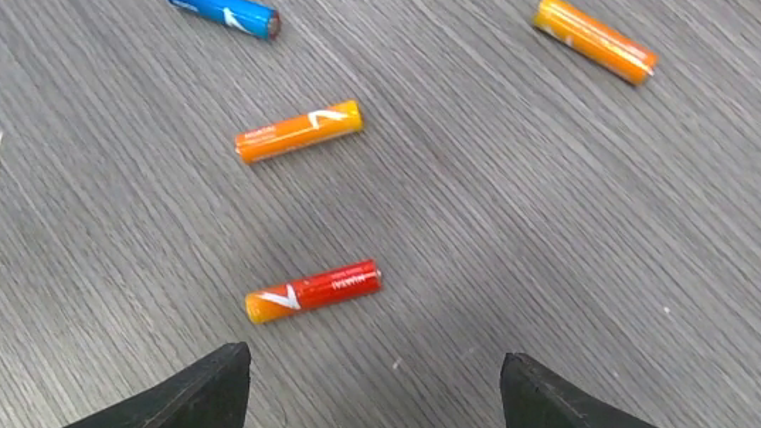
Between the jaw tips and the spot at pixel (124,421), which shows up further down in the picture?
the spot at pixel (124,421)
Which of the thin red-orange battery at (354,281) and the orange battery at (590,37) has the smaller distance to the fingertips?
thin red-orange battery
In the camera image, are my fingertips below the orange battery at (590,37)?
yes
